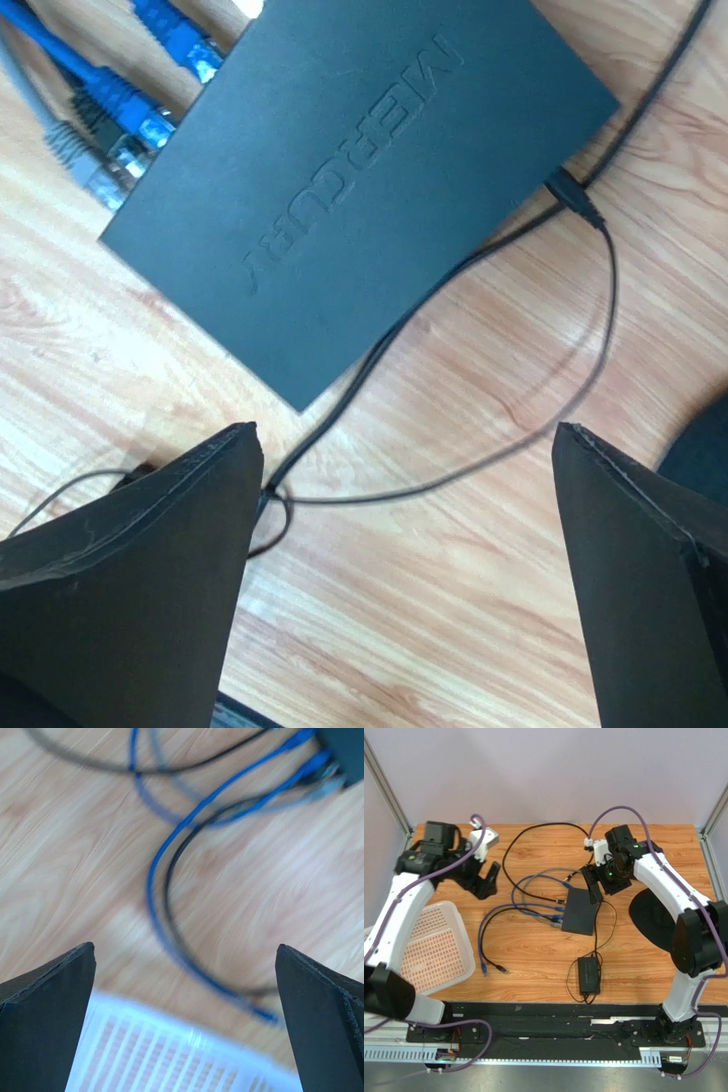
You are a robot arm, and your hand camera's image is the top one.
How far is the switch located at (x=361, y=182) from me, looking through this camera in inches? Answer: Estimated at 8 inches.
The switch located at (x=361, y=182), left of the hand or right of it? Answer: For the switch located at (x=361, y=182), it's left.
